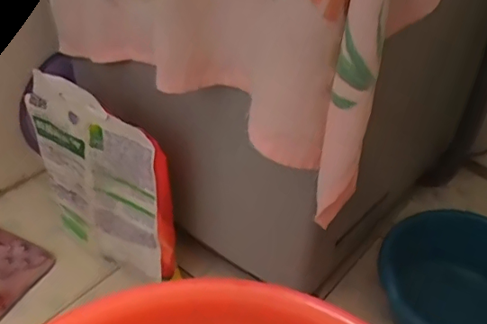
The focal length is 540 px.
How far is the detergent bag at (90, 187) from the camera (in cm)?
80.6
